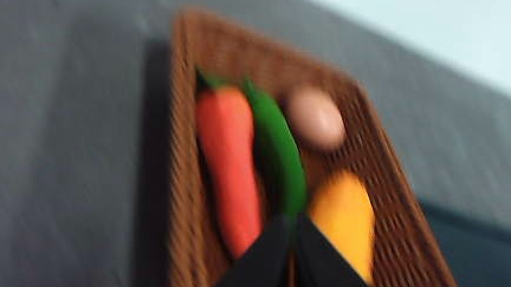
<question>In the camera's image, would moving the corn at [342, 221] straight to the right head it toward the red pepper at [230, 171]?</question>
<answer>no</answer>
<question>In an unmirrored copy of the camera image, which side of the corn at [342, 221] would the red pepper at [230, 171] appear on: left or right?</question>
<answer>left</answer>
